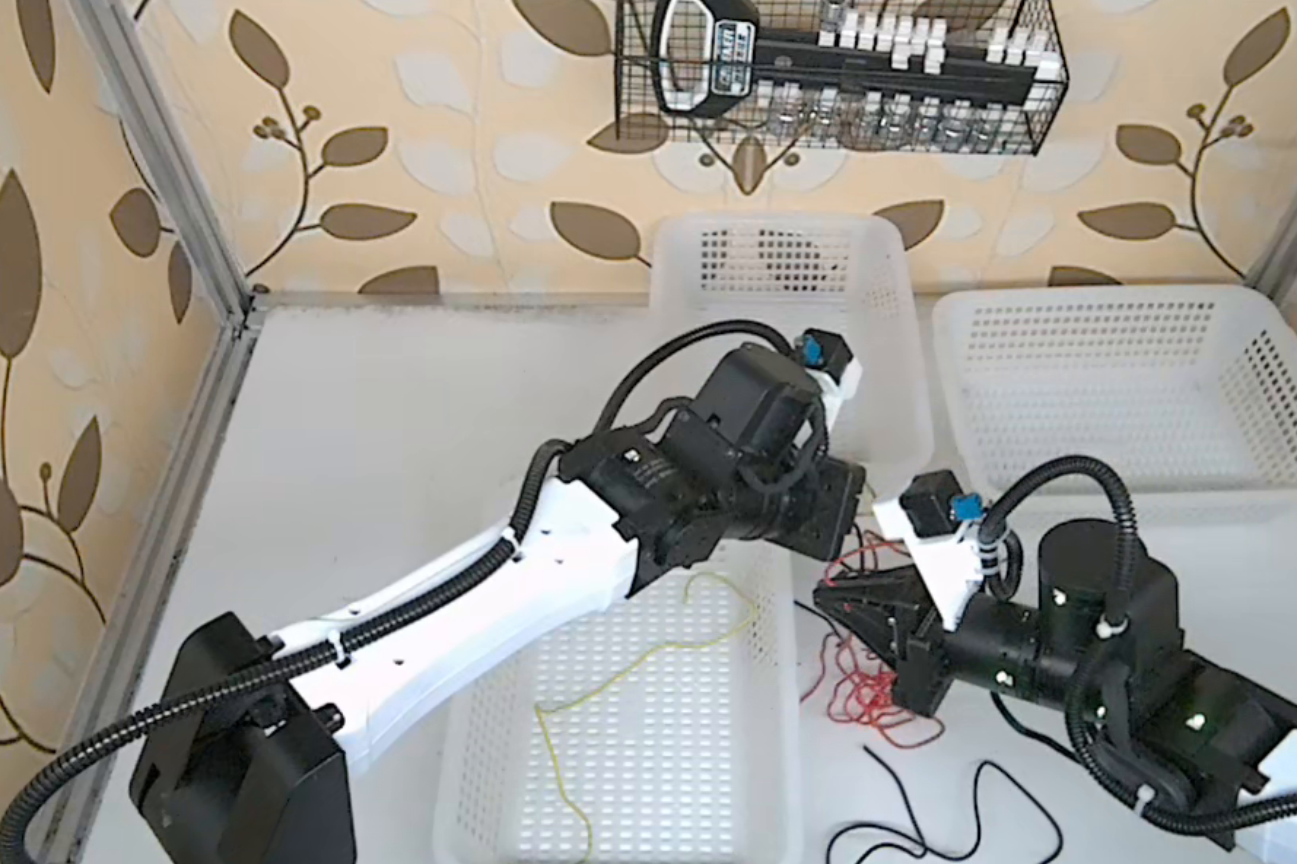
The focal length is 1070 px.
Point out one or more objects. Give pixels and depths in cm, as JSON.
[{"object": "yellow cable", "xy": [727, 635], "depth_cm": 94.9}, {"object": "black cable", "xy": [852, 841], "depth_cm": 84.0}]
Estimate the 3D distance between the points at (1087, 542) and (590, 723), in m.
0.479
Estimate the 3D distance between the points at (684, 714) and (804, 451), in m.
0.311
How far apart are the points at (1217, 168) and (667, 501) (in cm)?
83.9
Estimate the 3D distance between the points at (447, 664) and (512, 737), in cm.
44.0
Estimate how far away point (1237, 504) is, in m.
1.055
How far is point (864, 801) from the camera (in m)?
0.870
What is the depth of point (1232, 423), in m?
1.094
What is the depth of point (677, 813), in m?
0.865
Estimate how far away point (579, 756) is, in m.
0.895
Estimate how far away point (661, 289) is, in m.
1.100
